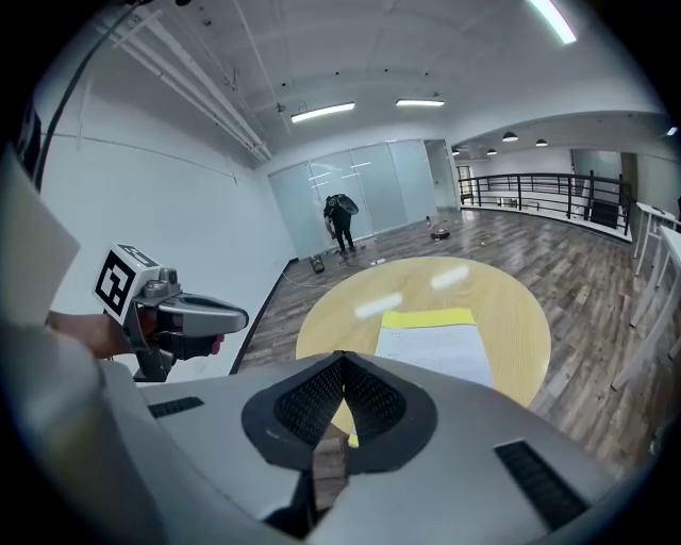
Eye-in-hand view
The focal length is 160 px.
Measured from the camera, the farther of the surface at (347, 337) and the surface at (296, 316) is the surface at (296, 316).
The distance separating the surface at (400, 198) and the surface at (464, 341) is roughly 4.65 m.
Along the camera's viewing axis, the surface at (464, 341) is 0.22 m out.
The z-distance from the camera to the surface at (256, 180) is 3.23 m.
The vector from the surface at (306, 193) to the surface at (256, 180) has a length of 1.26 m.
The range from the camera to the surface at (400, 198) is 4.07 m.
